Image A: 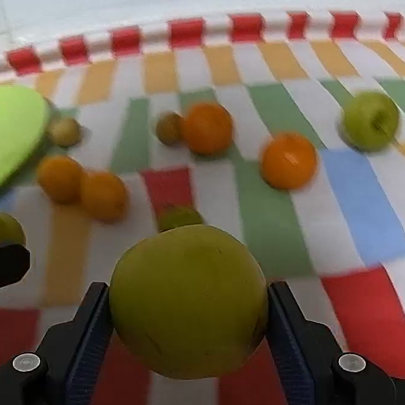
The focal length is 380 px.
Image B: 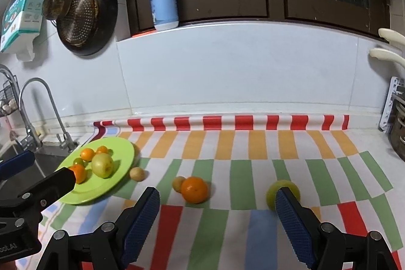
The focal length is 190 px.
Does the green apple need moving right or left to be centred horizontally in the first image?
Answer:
Left.
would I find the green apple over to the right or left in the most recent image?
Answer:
Left.
